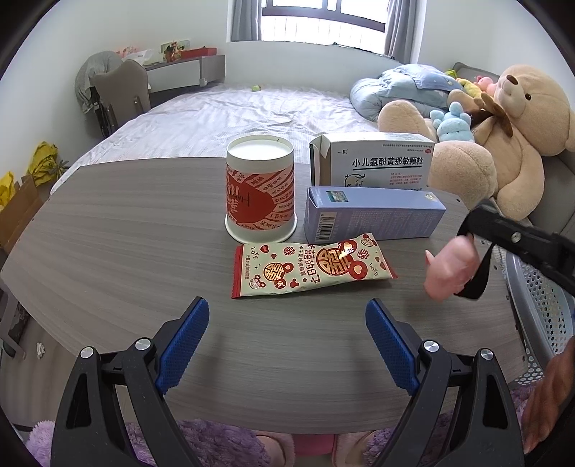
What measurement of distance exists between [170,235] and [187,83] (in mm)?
1417

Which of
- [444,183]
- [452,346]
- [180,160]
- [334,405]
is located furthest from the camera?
[444,183]

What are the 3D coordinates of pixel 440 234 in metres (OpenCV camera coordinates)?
(0.189, -0.007, 0.227)

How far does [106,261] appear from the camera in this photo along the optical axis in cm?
16.7

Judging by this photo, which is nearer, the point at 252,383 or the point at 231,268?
the point at 252,383

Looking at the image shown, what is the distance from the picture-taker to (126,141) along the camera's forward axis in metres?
0.595

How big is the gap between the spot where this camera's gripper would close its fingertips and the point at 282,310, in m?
0.031

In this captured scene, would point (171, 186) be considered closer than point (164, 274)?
No

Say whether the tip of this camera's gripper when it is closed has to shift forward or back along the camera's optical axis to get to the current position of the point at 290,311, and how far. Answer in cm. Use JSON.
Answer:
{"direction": "forward", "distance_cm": 2.6}

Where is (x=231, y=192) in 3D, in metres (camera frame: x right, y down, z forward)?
(-0.046, -0.039, 0.171)

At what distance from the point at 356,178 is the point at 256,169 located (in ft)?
0.347

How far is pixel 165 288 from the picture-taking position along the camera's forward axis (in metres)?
0.158

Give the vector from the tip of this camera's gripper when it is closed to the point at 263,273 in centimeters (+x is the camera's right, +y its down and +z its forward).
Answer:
(-1.8, -1.0, 3.7)

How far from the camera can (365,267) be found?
16.3 centimetres

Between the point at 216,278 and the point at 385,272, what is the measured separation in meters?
0.137

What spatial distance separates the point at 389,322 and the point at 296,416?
85 mm

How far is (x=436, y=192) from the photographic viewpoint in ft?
0.972

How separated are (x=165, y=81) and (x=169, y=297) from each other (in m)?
1.571

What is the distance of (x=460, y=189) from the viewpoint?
0.375 meters

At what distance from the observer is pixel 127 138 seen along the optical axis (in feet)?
2.033

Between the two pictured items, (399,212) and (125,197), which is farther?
(125,197)

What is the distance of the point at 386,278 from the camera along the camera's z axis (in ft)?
0.534

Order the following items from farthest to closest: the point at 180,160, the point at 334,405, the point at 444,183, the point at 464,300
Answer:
the point at 444,183 → the point at 180,160 → the point at 464,300 → the point at 334,405

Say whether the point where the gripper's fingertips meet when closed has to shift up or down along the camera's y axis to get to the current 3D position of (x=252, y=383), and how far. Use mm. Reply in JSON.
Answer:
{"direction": "down", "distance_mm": 57}

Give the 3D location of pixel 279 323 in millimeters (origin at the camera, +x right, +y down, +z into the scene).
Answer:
(-6, 59, 150)

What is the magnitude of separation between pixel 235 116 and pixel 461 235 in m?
0.849

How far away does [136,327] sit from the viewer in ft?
0.433
